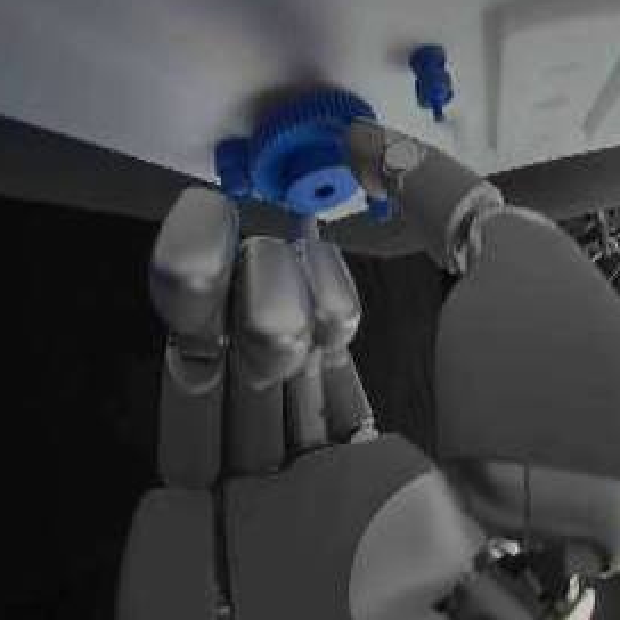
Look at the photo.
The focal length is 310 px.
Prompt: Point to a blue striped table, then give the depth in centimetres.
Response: I don't see a blue striped table.

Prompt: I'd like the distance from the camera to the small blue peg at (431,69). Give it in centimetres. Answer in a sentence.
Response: It's roughly 8.7 cm from the lens.

